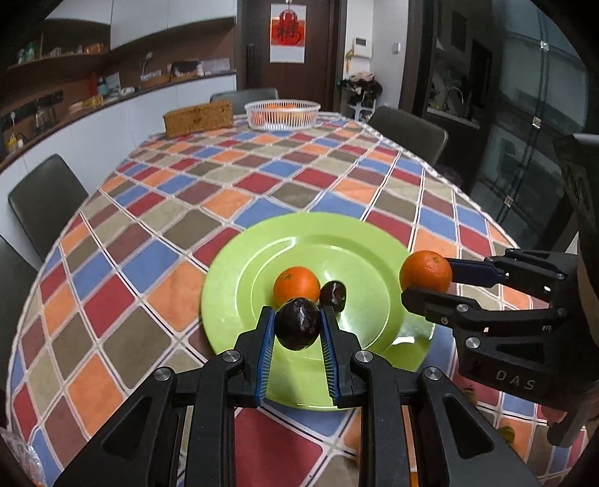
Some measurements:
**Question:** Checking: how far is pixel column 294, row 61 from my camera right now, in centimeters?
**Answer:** Approx. 163.0 centimeters.

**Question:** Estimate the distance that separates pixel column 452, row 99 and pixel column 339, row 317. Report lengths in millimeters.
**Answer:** Approx. 3095 millimeters.

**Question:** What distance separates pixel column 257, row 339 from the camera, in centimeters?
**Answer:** Approx. 8.8 centimeters.

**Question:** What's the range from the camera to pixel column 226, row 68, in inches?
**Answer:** Approx. 54.0 inches.

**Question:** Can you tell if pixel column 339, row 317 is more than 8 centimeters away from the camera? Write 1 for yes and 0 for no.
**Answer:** 1

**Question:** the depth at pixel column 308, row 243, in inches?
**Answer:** Approx. 10.4 inches.

